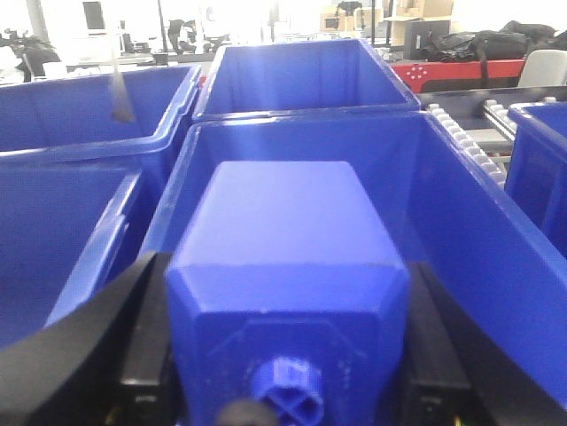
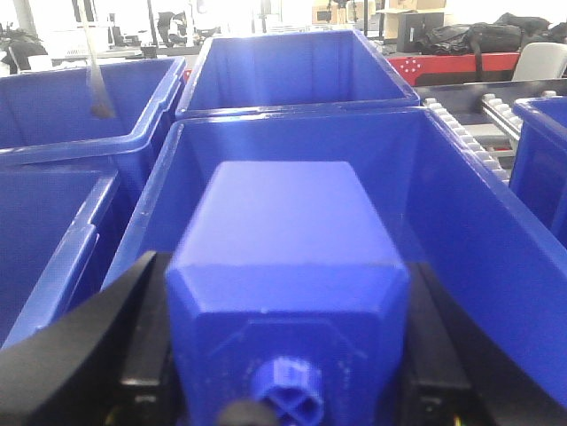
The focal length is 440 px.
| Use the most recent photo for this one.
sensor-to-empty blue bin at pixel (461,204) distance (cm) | 48 |
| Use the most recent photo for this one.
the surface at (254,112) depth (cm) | 61 |
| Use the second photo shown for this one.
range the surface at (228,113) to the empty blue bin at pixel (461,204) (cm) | 32 |
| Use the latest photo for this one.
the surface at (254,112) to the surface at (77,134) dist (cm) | 39 |
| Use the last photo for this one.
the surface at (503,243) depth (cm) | 40 |
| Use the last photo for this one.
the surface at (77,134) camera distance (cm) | 81 |
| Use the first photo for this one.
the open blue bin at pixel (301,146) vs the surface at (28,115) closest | open blue bin at pixel (301,146) |
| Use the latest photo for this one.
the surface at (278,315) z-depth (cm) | 7 |
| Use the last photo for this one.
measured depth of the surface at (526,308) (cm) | 37 |
